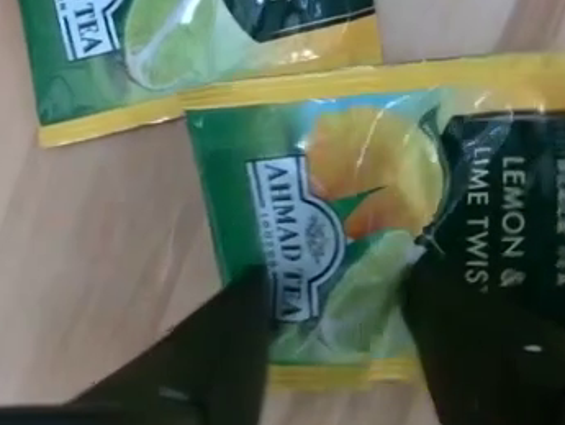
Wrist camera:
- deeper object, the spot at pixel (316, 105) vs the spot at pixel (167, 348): The spot at pixel (316, 105)
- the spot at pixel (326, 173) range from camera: 9.9 centimeters
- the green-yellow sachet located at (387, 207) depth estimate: 9.8 centimeters
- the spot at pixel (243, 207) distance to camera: 10.3 centimeters
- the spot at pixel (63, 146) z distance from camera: 10.7 centimeters
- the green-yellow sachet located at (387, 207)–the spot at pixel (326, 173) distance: 1.3 centimeters
